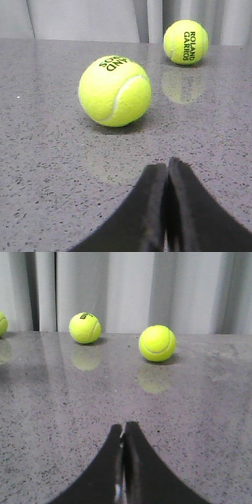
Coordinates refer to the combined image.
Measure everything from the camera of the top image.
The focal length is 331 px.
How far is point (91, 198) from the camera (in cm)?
23.4
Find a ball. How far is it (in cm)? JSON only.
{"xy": [114, 91], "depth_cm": 29.0}
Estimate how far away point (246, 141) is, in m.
0.311
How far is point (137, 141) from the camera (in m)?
0.305
